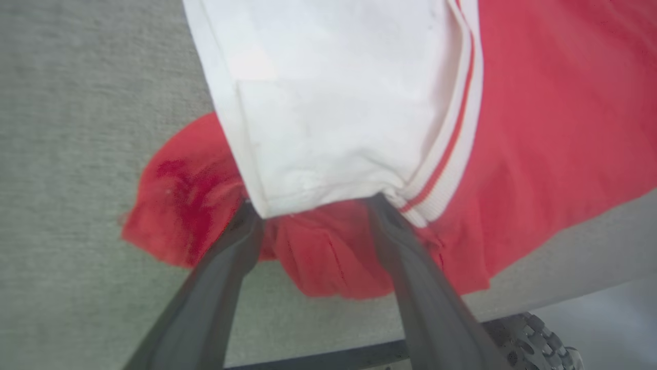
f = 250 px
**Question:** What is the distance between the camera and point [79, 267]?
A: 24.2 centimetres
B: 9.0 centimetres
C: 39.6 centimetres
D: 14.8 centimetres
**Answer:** B

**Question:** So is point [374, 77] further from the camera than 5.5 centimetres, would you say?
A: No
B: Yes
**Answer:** B

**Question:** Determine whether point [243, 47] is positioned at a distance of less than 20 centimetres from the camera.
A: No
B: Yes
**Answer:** B

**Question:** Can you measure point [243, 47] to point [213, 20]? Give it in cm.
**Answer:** 1.4 centimetres

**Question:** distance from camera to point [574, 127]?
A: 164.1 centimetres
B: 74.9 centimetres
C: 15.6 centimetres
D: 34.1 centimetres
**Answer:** C

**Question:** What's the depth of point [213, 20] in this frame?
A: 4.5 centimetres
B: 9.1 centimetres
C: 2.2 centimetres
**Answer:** B

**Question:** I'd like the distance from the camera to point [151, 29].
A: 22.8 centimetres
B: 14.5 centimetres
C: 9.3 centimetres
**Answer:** C

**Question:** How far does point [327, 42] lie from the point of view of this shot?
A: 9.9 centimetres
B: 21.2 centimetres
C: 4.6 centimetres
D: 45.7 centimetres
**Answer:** A

